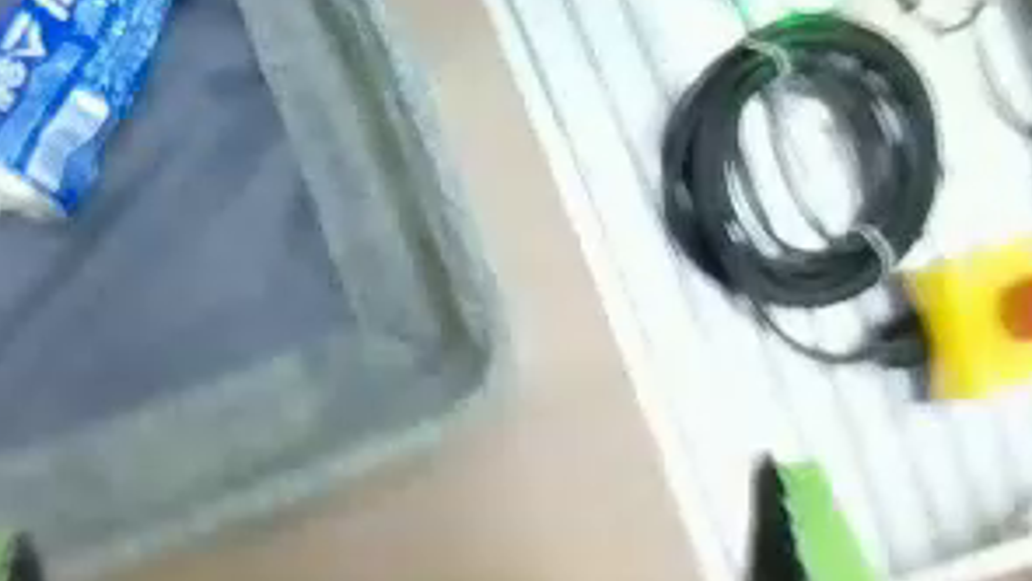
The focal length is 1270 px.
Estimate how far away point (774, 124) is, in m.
0.63
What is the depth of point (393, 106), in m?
0.41
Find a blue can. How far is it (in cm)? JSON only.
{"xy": [78, 29], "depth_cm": 41.7}
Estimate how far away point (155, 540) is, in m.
0.36
